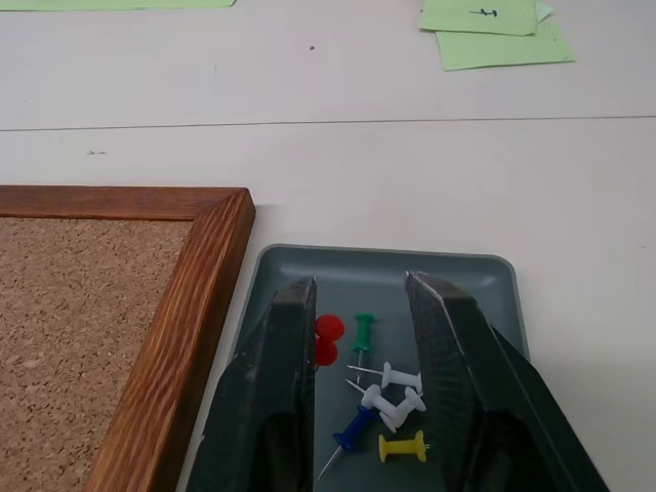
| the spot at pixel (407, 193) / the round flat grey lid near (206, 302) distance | Not in the image. |
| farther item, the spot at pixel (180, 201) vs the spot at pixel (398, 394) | The spot at pixel (180, 201). |
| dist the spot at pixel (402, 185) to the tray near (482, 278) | 6 cm. |
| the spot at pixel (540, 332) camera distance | 15 cm. |
